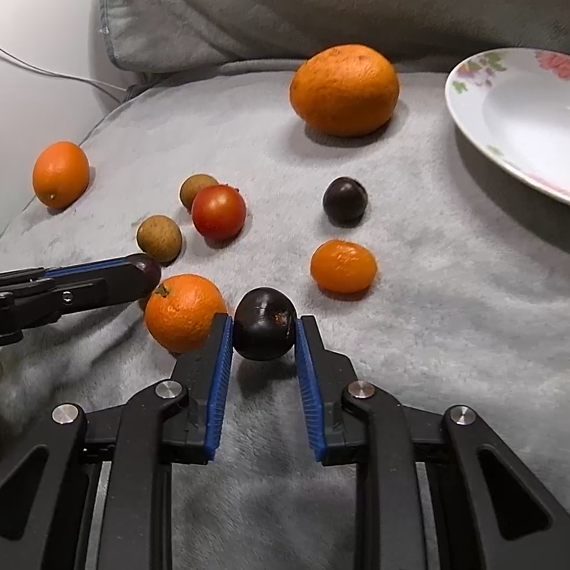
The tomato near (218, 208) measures 1.2 inches across.
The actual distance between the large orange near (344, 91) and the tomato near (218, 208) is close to 4.0 inches.
